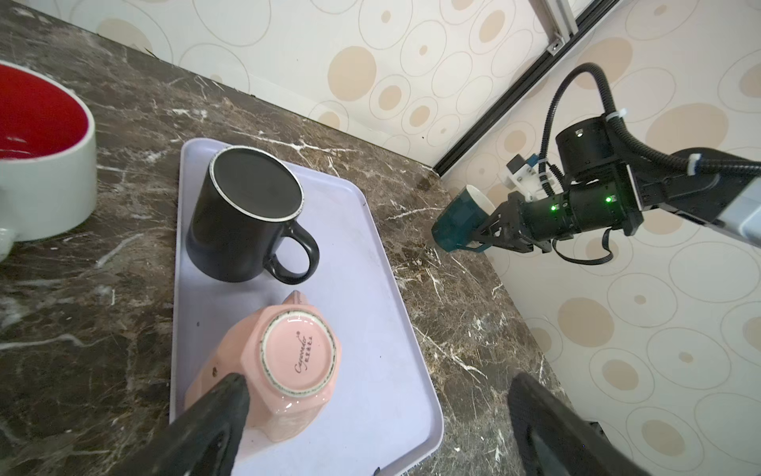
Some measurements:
If I tell someone to run a cable straight from the camera to one object, which needs less cable, the teal mug near (456, 224) or the pink mug near (284, 370)? the pink mug
A time-of-flight sensor at the camera times light round trips. Which gives the longer round trip: the pink mug near (284, 370) or the teal mug near (456, 224)? the teal mug
